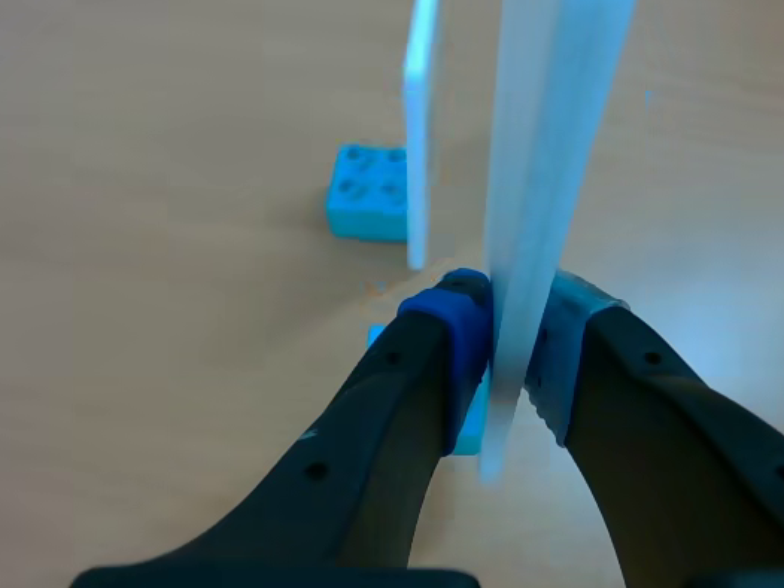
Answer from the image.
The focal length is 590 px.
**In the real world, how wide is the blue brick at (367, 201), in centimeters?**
Best guess: 2.8 cm.

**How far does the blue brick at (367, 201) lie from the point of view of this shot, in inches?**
Its depth is about 8.3 in.

